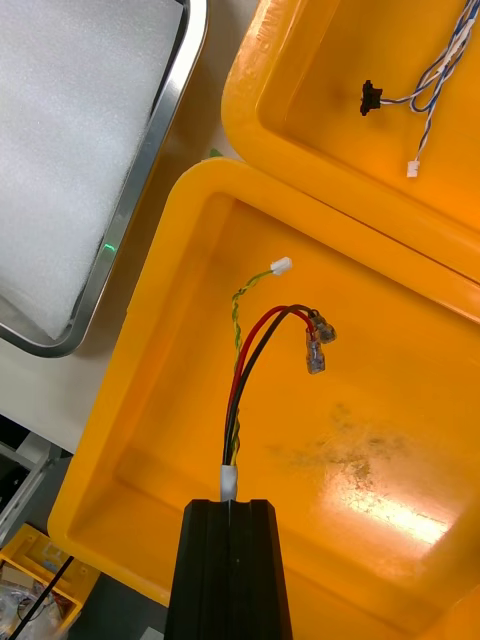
1. What's the distance to the point at [266, 189] from the camera position?
~17.2 cm.
2. Can you measure the point at [394, 355] to the point at [117, 355]?
~17.3 cm.
3. From the camera, how far is the point at [117, 355]?
~22.0 cm.
4. What's the camera's distance to the point at [176, 67]?
~19.4 cm.
5. What depth does the camera see the point at [127, 477] at?
~34.5 cm.
